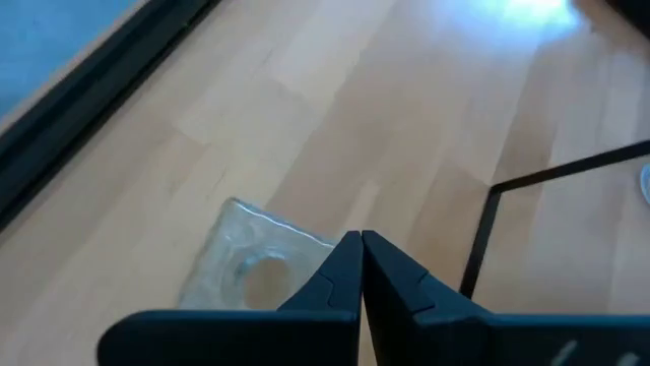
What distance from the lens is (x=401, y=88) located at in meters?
0.25

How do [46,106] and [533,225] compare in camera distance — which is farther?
[533,225]

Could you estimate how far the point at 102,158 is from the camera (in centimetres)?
17.4

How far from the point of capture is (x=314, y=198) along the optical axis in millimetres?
209

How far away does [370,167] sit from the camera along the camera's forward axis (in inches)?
8.96

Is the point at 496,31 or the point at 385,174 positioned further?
the point at 496,31

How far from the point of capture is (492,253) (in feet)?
0.80

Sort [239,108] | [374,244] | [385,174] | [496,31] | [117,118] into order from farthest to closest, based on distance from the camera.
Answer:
[496,31], [385,174], [239,108], [117,118], [374,244]

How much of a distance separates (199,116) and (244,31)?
0.229ft

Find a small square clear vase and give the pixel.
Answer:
(249, 269)

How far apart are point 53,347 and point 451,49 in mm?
328

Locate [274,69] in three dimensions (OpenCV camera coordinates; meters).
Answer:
(-0.036, -0.079, 0.221)

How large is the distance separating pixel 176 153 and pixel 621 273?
367 mm

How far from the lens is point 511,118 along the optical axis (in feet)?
0.93

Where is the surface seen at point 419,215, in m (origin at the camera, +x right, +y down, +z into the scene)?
(0.065, 0.020, 0.232)

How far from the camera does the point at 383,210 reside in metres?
0.22

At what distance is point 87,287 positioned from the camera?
15.9cm
